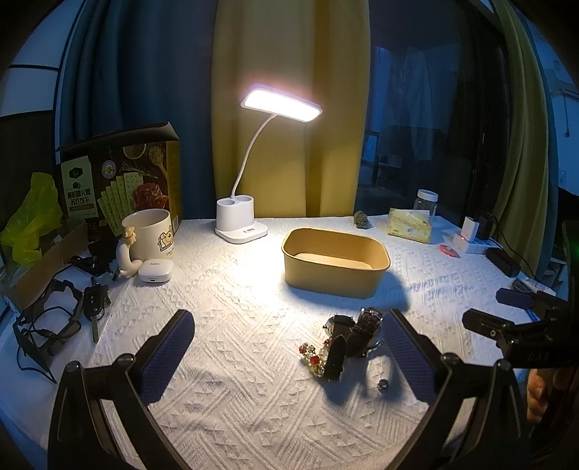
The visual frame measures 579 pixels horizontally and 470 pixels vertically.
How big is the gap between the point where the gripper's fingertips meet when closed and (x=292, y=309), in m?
0.17

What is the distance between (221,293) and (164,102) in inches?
19.61

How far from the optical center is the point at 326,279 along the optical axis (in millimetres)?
310

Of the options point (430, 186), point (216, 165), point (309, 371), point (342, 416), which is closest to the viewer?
point (342, 416)

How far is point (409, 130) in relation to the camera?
1.15m

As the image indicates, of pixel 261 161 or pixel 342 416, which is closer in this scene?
pixel 342 416

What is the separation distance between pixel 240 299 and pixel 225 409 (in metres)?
0.16

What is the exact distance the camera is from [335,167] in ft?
1.81

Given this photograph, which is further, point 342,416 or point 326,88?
point 326,88

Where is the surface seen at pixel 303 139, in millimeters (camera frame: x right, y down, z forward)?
(41, -268, 506)

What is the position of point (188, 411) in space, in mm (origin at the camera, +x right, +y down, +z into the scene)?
(-91, 153, 150)

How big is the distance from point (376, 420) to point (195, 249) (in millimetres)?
411

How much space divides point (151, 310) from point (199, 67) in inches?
22.41

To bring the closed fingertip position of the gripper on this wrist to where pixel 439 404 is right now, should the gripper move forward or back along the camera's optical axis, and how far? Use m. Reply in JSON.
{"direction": "back", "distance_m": 0.087}

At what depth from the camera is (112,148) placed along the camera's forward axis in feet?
1.06

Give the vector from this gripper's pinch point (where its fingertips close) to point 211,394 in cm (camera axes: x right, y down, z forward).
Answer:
(-7.2, 10.8, 4.1)

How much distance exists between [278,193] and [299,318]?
1.224 ft

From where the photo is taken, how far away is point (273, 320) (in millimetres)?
274

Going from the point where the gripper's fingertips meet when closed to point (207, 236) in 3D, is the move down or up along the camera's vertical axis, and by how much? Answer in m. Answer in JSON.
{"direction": "up", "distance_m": 0.058}

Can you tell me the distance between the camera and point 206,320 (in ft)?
0.85

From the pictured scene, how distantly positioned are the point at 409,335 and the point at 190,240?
0.45 meters

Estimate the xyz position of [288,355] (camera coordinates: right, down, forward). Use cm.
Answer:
(0.2, 12.0, 22.6)

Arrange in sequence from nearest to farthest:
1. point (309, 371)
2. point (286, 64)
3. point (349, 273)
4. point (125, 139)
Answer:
1. point (309, 371)
2. point (349, 273)
3. point (125, 139)
4. point (286, 64)

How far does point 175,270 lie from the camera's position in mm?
348

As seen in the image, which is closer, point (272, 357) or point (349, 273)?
point (272, 357)

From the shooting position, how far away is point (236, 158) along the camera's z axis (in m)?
0.51

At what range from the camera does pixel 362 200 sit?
37.61 inches
